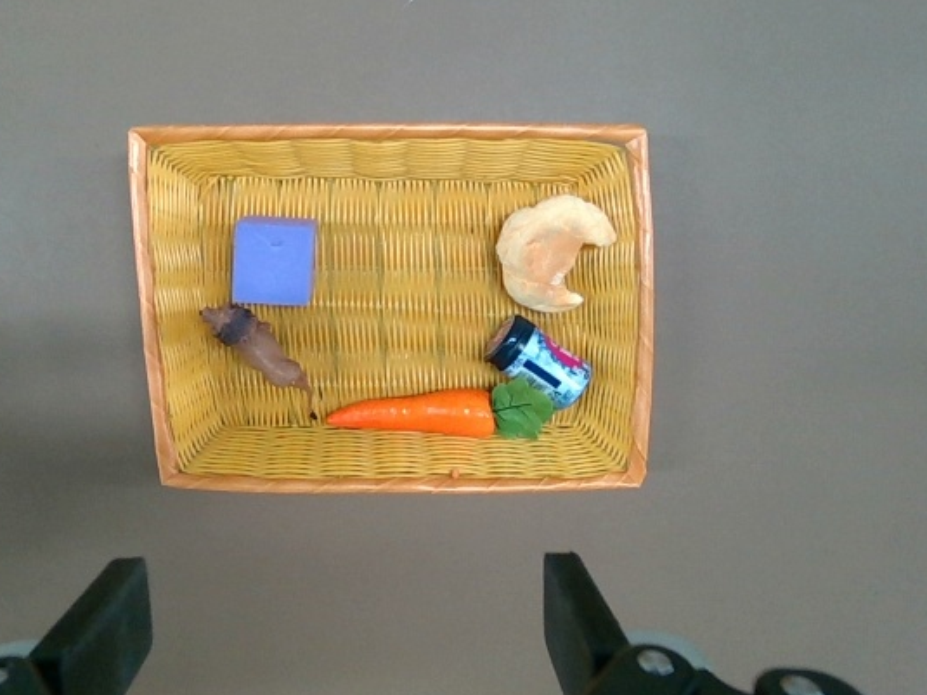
Operator: Which direction and how far sideways to align the fingertips with the basket at [411, 203]? No need to be exact. Answer in a sentence.
Robot: I'd say 29 millimetres to the right.
Operator: Along the approach direction, how far must the gripper still advance to reach the basket at [411, 203]? No need to be exact. Tell me briefly.
Robot: Approx. 410 millimetres.
